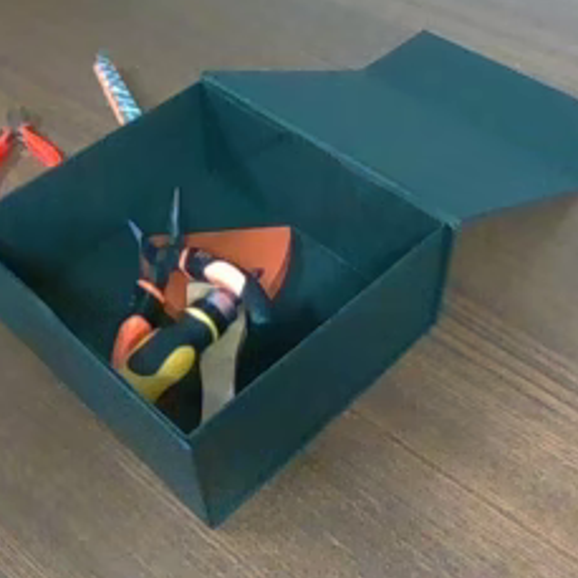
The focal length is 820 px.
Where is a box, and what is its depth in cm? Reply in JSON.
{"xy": [369, 155], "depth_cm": 47.3}
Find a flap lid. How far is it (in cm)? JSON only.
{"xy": [480, 142], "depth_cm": 57.6}
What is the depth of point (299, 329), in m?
0.483
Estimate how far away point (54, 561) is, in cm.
39.7
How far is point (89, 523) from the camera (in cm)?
40.9
